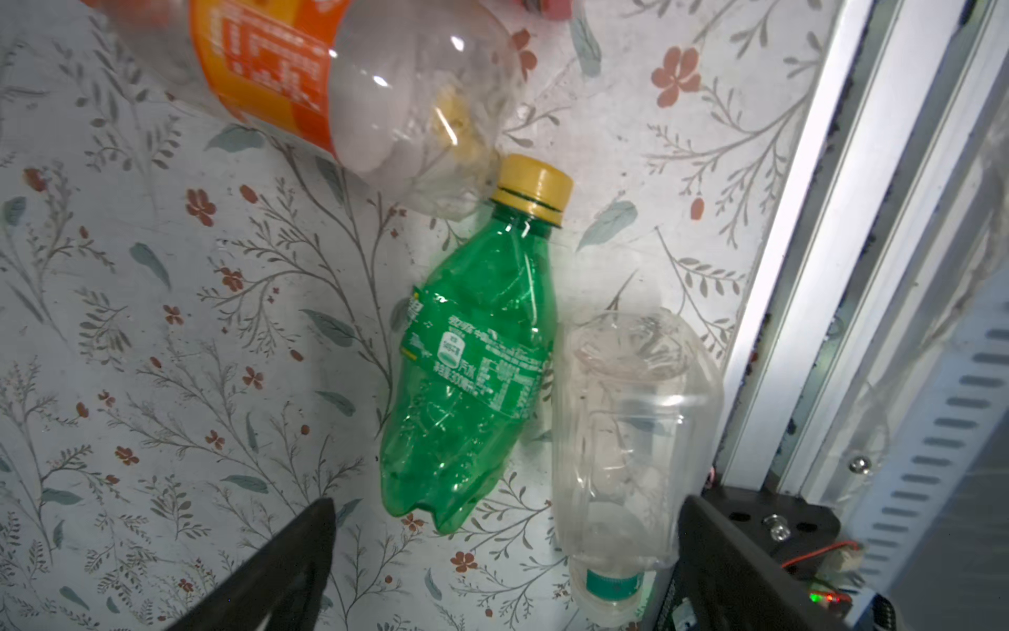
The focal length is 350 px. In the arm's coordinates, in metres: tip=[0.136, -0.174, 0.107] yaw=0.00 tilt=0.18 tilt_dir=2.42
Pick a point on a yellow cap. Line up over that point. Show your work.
Yellow cap: at (534, 186)
Where the gripper would land: (521, 402)
Offset right in the picture ≈ 0.002 m
Offset up in the picture ≈ 0.077 m
Picture right, in the arm's axes = (cos(yaw), sin(yaw)) = (cos(0.00), sin(0.00)) = (1.000, 0.000)
Picture up, in the arm's axes = (-sin(yaw), cos(yaw)) = (0.000, 1.000)
Move = offset right × picture right + offset up × picture up = 0.002 × (1.000, 0.000) + 0.077 × (0.000, 1.000) = (0.002, 0.077) m
Goal = tip + move = (0.136, -0.174) + (0.002, 0.077) = (0.138, -0.097) m
Distance to move = √(0.002² + 0.077²) = 0.077 m
Lined up before the move (within 0.02 m)? 0.077 ≥ 0.02, so no
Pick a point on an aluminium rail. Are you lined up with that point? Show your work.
Aluminium rail: at (820, 272)
Where the gripper would land: (521, 402)
Offset right in the picture ≈ 0.128 m
Offset up in the picture ≈ 0.042 m
Picture right, in the arm's axes = (cos(yaw), sin(yaw)) = (cos(0.00), sin(0.00)) = (1.000, 0.000)
Picture up, in the arm's axes = (-sin(yaw), cos(yaw)) = (0.000, 1.000)
Move = offset right × picture right + offset up × picture up = 0.128 × (1.000, 0.000) + 0.042 × (0.000, 1.000) = (0.128, 0.042) m
Goal = tip + move = (0.136, -0.174) + (0.128, 0.042) = (0.264, -0.132) m
Distance to move = √(0.128² + 0.042²) = 0.135 m
Lined up (within 0.02 m)? 0.135 ≥ 0.02, so no
